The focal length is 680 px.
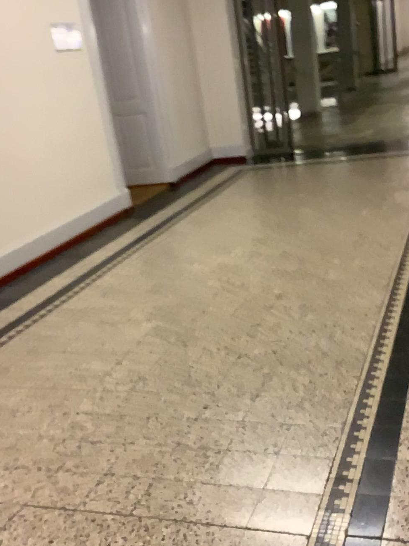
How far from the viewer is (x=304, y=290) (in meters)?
3.90

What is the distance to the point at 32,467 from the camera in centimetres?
254

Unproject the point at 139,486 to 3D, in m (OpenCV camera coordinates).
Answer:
(-0.22, 0.73, 2.31)

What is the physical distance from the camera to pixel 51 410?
297 centimetres

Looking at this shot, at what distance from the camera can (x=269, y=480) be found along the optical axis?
224 centimetres

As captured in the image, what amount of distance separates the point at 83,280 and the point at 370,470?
2.95 metres

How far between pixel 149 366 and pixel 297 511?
4.38 feet

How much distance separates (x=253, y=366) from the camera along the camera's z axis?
308 cm

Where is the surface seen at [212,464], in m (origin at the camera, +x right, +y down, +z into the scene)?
(0.03, 0.68, 2.39)

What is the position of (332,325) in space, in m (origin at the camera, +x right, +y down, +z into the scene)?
(0.64, 0.26, 3.38)

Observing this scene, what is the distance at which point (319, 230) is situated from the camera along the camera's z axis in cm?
497

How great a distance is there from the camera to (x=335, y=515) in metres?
2.03

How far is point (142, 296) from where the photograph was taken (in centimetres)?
422

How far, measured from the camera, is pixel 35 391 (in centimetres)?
317
